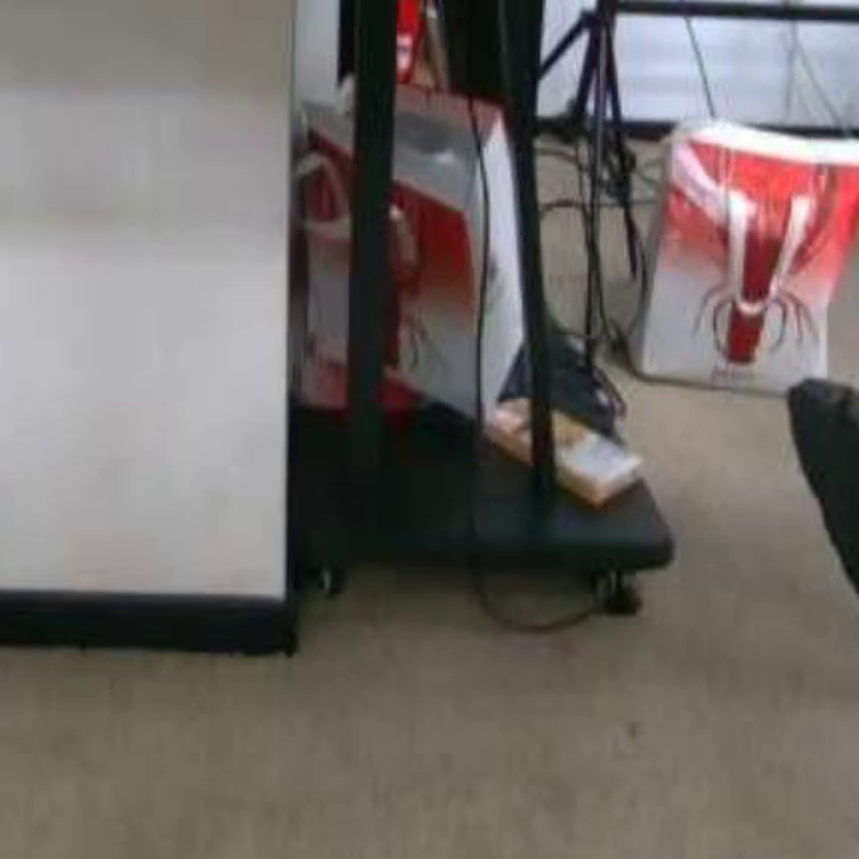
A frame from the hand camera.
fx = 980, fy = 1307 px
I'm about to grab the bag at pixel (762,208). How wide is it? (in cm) Approximately 27.2 centimeters.
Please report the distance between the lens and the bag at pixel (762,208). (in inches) 56.9 inches or so.
